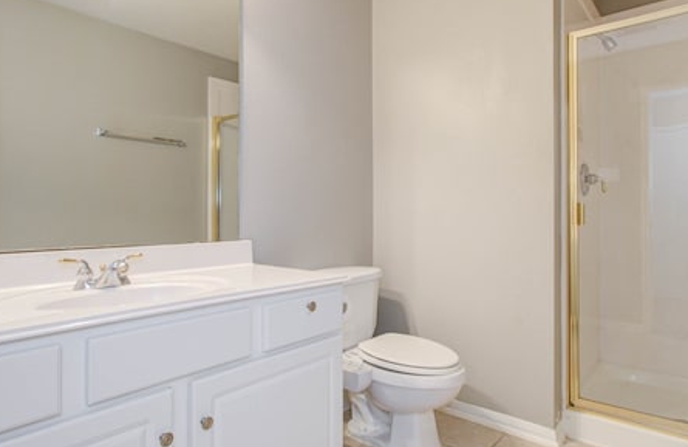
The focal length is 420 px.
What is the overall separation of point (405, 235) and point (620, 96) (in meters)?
1.41

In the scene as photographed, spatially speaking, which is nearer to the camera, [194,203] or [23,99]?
[23,99]

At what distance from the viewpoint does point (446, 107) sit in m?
2.13

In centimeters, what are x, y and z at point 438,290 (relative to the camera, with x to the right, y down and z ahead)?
(49, 34, 218)

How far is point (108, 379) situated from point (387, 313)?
1690 mm

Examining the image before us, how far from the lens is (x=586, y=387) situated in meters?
1.97

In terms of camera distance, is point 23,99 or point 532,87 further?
point 532,87

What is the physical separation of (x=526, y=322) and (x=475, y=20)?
146cm

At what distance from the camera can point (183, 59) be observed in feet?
5.12

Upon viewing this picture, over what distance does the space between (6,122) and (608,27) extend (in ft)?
7.92

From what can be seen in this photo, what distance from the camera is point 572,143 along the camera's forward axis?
6.34 ft

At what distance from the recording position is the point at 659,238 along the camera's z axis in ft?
7.51

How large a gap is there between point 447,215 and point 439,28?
974 millimetres

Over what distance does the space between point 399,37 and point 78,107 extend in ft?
5.42

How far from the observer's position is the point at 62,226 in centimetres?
125

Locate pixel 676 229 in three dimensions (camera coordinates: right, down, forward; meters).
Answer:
(1.79, 0.03, 2.23)

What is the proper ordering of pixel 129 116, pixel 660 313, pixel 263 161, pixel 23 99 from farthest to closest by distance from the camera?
pixel 660 313 > pixel 263 161 > pixel 129 116 > pixel 23 99

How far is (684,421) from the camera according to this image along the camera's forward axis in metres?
1.76

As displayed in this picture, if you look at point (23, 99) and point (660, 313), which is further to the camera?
point (660, 313)

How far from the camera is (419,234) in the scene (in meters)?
2.25

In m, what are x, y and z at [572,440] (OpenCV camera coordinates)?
(1.04, 0.98, 1.90)

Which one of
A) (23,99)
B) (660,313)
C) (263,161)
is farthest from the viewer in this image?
(660,313)

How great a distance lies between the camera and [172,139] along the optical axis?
154 cm
